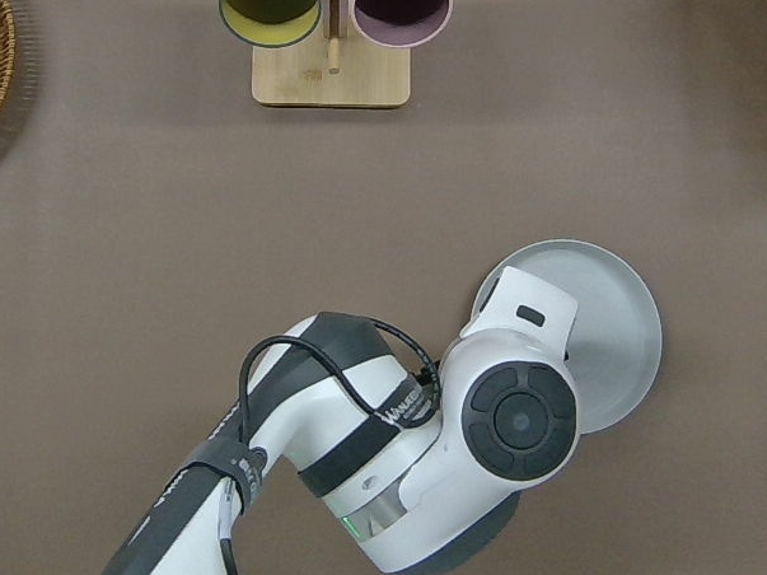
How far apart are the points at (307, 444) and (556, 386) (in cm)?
15.9
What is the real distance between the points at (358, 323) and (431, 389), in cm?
20.8
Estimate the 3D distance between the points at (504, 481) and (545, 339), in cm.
16.6
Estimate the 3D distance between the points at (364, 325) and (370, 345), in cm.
1.4
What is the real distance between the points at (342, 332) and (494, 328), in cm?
13.1
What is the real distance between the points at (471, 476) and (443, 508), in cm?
3.2
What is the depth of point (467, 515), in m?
0.533
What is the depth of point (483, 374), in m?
0.518
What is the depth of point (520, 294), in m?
0.665
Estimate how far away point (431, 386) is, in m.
0.759
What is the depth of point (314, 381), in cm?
54.8
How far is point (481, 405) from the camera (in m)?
0.513
